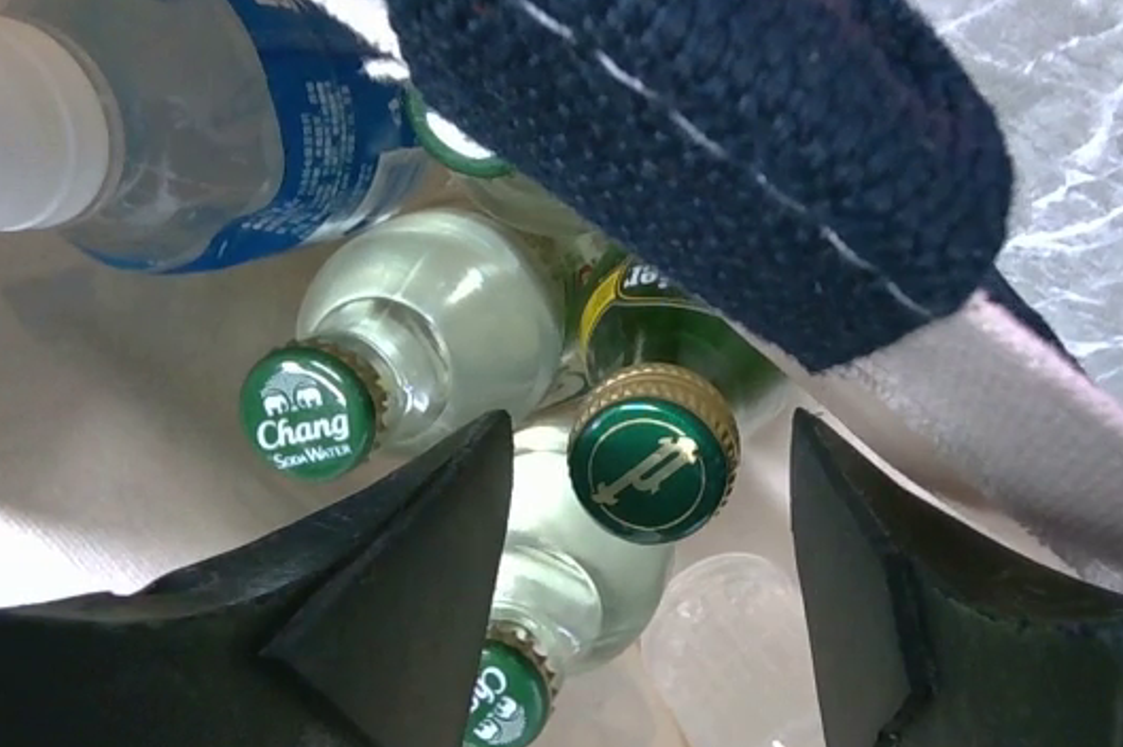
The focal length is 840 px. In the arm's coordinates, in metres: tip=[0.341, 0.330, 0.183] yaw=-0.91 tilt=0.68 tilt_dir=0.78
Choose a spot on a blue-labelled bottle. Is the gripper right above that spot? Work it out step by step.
Blue-labelled bottle: pixel (185, 119)
Where the gripper would land: (647, 431)
Error right in the image ≈ -0.074 m
Error up in the image ≈ 0.054 m
Image right, in the arm's axes = (cos(yaw), sin(yaw)) = (cos(-0.91), sin(-0.91)) = (0.614, -0.790)
Image up, in the arm's axes = (-sin(yaw), cos(yaw)) = (0.790, 0.614)
Move = error right × image right + error up × image up = -0.074 × (0.614, -0.790) + 0.054 × (0.790, 0.614) = (-0.003, 0.092) m
New position = tip + move = (0.341, 0.330) + (-0.003, 0.092) = (0.338, 0.422) m
Distance to move = √((-0.003)² + 0.092²) = 0.092 m
Lined up (within 0.02 m)? 0.092 ≥ 0.02, so no
